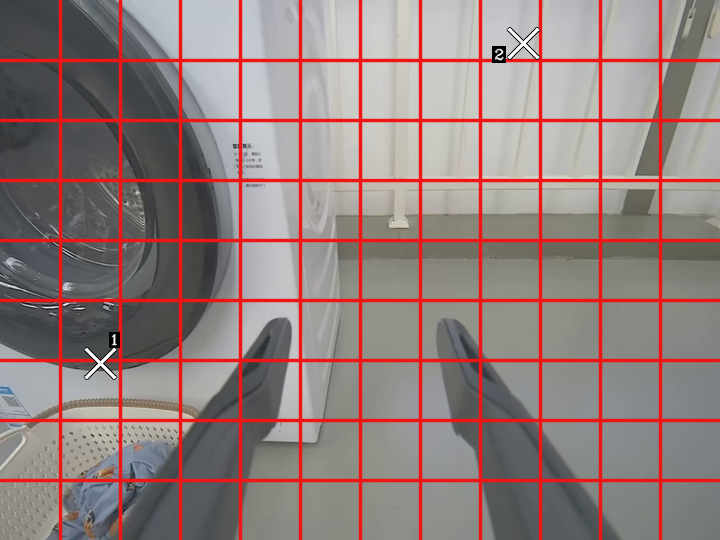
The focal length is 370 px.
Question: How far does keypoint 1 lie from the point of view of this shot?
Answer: Approx. 48.1 cm.

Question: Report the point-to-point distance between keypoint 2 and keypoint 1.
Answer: Approx. 125.3 cm.

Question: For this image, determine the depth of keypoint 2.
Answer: Approx. 105.3 cm.

